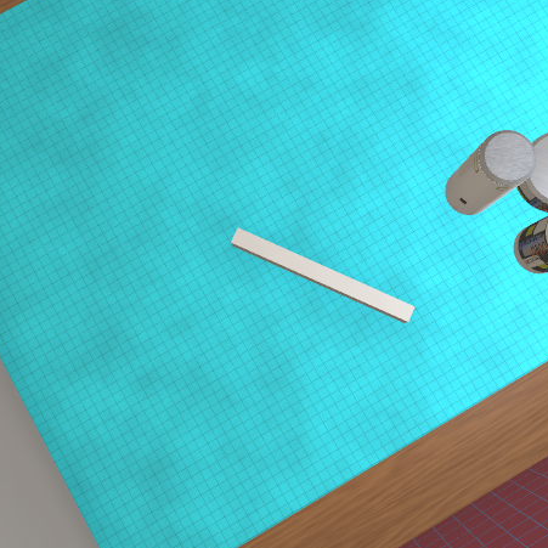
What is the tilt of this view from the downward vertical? 7°.
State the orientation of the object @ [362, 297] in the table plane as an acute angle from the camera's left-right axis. 24°.
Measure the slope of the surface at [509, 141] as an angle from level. 0°.
